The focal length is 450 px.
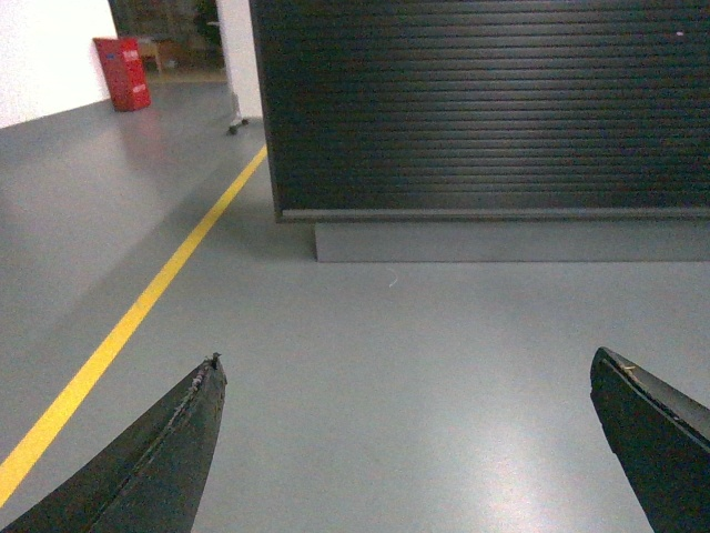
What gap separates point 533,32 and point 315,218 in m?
0.68

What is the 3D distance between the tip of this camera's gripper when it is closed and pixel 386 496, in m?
0.68

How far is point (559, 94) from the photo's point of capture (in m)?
1.03

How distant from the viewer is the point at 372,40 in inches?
39.39

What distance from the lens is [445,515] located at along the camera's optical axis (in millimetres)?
668

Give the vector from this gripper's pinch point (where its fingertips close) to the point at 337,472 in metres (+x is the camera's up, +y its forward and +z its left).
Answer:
(-0.297, 0.631, 0.052)

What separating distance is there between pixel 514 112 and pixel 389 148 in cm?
30.4

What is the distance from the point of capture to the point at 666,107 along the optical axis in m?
1.02

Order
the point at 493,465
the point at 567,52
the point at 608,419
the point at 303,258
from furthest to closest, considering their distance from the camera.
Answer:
the point at 303,258 → the point at 567,52 → the point at 493,465 → the point at 608,419

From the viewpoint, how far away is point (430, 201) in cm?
117.1

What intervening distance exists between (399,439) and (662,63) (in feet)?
3.22

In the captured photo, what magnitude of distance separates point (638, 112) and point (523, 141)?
0.858 feet

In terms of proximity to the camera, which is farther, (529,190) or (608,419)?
(529,190)

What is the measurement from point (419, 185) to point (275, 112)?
40.2cm

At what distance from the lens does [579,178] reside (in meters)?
1.12

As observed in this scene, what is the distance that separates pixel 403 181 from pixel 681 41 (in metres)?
0.67

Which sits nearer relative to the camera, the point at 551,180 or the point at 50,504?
the point at 50,504

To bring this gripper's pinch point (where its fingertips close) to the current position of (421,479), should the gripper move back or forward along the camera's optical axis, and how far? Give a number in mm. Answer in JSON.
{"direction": "forward", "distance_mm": 620}

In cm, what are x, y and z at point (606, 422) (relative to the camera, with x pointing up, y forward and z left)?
(-3.1, 9.4, -5.1)

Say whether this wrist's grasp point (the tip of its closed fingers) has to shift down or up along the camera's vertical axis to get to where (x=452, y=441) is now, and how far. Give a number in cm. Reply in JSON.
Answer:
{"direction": "down", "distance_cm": 26.2}

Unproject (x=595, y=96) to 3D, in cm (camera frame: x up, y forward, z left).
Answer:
(42.2, 103.0, -53.6)

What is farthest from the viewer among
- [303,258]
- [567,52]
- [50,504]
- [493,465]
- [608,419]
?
[303,258]

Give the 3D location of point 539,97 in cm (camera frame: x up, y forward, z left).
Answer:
(42.1, 103.5, -40.9)

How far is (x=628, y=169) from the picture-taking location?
1.10 m

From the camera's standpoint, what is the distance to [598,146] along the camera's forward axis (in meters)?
1.08

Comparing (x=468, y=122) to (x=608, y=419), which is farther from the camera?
(x=468, y=122)

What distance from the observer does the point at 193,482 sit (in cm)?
8.6
